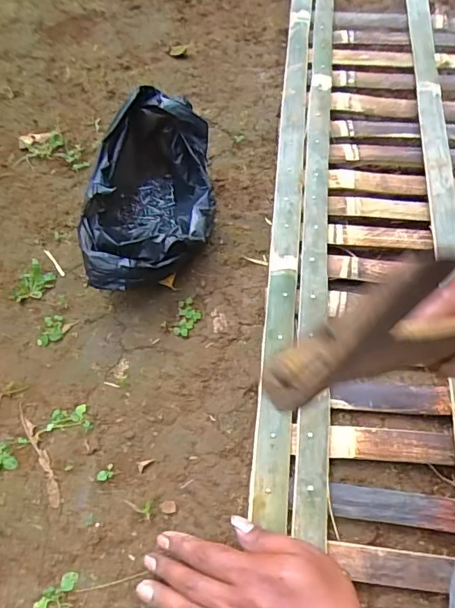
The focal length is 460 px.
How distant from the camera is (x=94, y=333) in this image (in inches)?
20.03

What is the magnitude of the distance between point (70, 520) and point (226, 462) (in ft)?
0.494

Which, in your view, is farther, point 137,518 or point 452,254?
point 452,254

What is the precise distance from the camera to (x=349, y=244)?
1.732 ft

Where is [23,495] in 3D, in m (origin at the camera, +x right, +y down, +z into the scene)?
(-0.192, 0.180, 0.434)

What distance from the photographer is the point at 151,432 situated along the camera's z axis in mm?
455

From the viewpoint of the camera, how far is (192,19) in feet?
2.684

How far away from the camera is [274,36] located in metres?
0.762

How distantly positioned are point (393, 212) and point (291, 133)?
0.543ft

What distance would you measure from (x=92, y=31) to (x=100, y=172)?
0.479m

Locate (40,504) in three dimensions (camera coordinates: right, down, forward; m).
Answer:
(-0.174, 0.186, 0.429)

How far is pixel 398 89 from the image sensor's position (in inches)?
25.54

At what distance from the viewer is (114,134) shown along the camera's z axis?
505mm

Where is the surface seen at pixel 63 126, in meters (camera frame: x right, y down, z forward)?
(-0.244, -0.263, 0.685)

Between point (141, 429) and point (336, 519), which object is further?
point (141, 429)

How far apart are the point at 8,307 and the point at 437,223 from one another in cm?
49.8

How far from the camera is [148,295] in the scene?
0.525m

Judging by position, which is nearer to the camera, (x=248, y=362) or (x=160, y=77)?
(x=248, y=362)

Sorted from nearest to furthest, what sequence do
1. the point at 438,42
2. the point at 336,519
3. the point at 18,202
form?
the point at 336,519
the point at 18,202
the point at 438,42

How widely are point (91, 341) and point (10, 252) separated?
16.9cm

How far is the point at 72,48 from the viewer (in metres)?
0.795

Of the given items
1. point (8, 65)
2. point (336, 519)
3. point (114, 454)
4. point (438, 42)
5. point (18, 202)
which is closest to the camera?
point (336, 519)

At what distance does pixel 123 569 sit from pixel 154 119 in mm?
446
